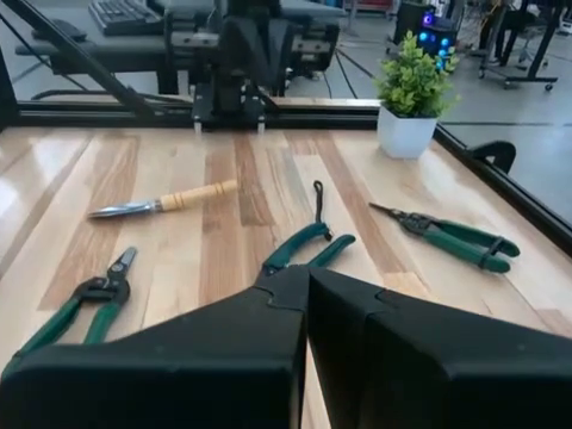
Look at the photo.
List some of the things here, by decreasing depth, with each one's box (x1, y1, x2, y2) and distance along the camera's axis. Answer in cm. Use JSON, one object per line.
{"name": "potted green plant", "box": [377, 32, 456, 158], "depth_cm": 53.8}
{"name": "wooden-handled knife", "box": [88, 180, 237, 218], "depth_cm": 44.8}
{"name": "green-handled pruning shears", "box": [369, 203, 520, 273], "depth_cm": 41.8}
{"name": "green-handled pruning shears", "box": [256, 180, 355, 284], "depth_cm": 37.8}
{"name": "green-handled pruning shears", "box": [2, 247, 137, 378], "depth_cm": 33.3}

